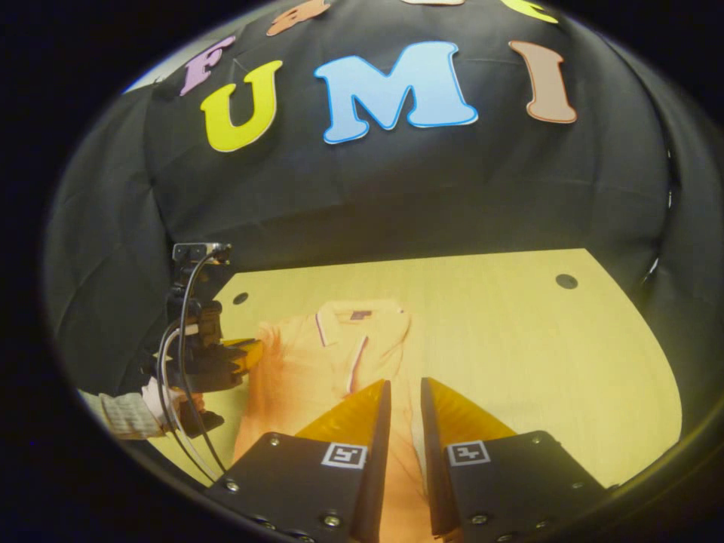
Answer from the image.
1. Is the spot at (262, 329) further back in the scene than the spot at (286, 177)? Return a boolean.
false
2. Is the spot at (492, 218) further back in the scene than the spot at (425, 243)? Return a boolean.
false
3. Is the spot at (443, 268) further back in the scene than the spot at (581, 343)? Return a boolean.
true
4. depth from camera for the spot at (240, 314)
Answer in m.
roughly 0.594 m
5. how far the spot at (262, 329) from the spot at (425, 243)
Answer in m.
roughly 0.470 m
